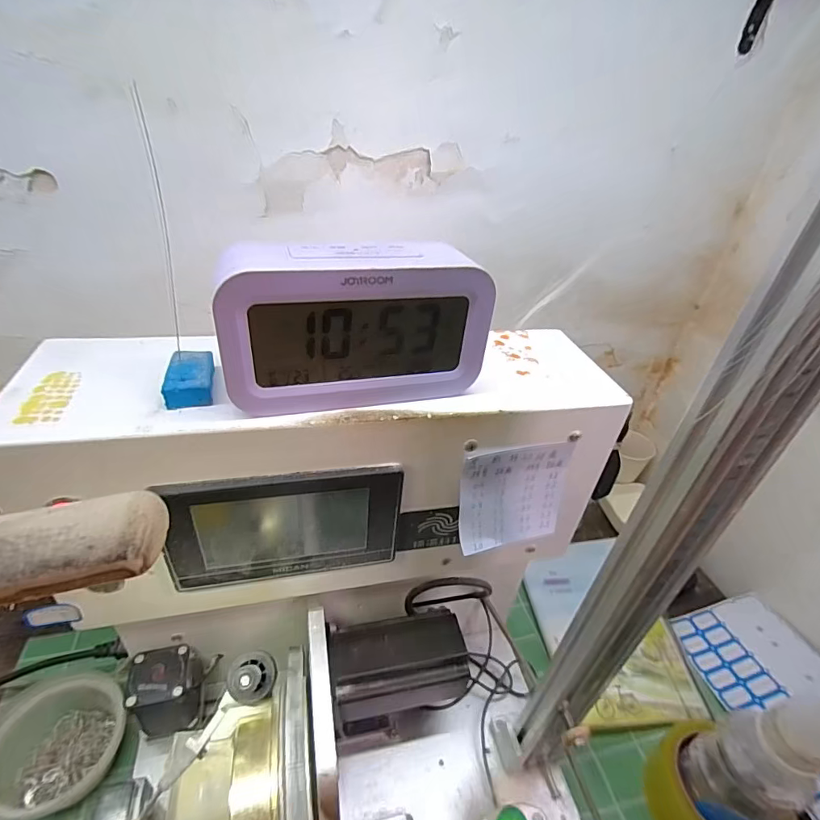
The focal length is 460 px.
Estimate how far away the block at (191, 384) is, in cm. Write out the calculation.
Edges: (188, 350), (188, 408)
Physical size ≈ 3.1 cm
Size in pixels = 408 − 350 = 58 px
Depth = focal length × physical size / size in pixels = 460 × 3.1 / 58 = 24.6 cm
